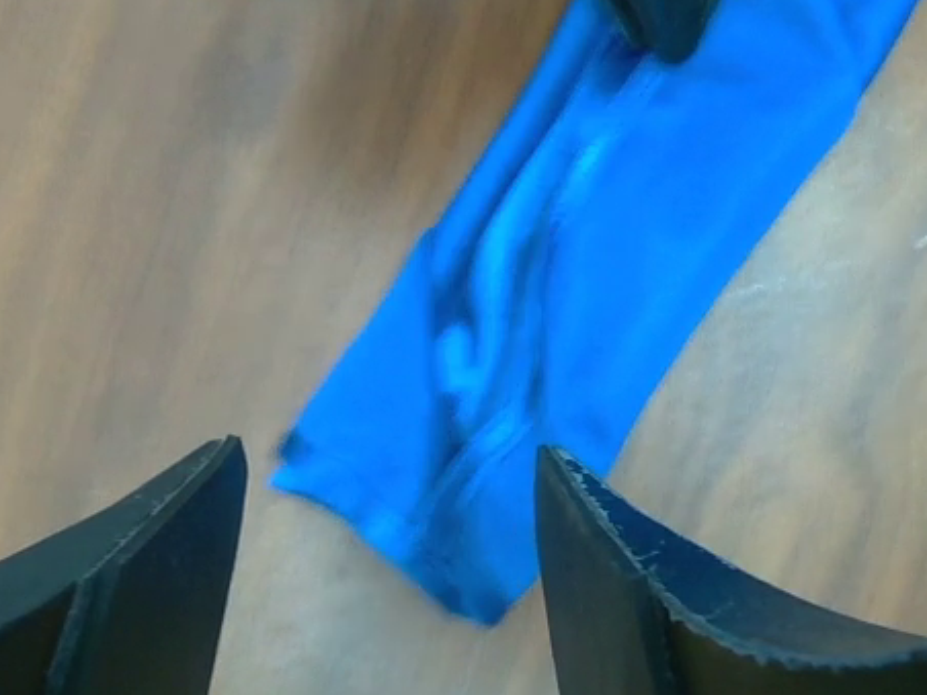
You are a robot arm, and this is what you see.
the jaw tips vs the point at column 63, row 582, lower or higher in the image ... Higher.
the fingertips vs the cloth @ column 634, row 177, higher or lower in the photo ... Lower.
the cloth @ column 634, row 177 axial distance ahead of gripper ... 10.5 cm.
